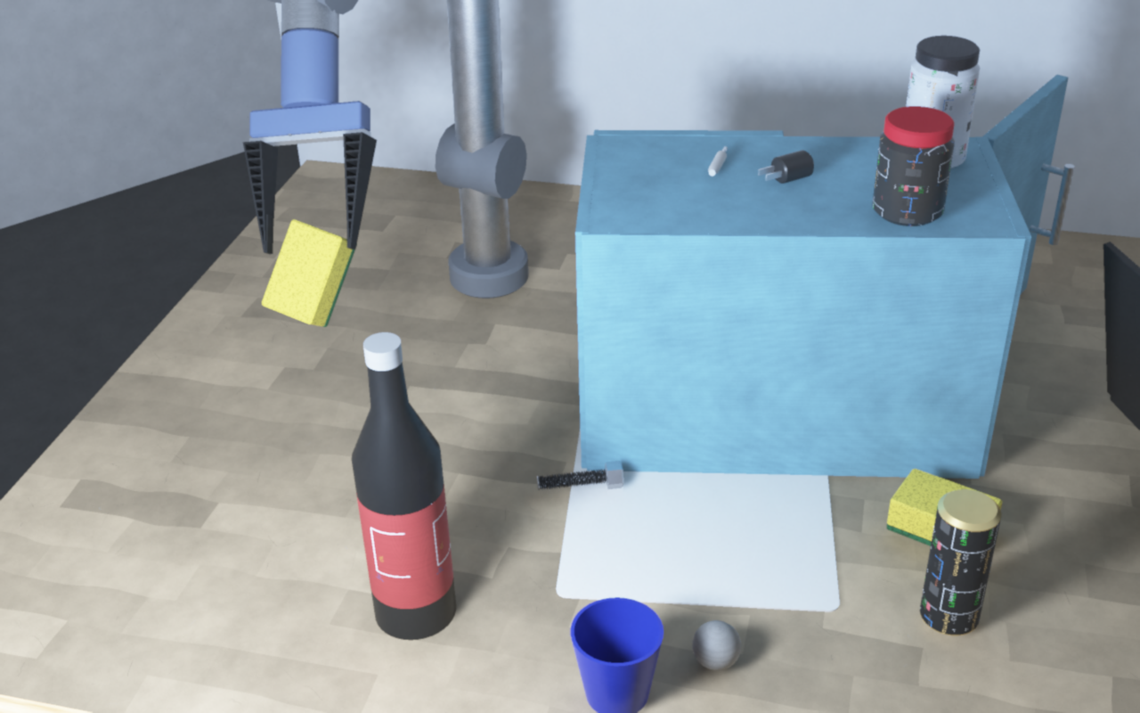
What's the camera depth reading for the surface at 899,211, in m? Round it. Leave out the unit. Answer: 1.2
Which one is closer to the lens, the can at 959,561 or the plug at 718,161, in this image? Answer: can
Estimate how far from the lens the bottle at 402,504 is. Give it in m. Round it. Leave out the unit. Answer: 1.1
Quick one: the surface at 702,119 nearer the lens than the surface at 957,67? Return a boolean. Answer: False
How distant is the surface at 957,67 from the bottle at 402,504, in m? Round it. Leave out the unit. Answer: 0.7
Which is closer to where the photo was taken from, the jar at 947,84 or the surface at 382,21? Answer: jar at 947,84
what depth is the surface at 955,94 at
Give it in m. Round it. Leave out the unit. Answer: 1.3
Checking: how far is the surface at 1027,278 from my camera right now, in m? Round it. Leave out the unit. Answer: 1.7
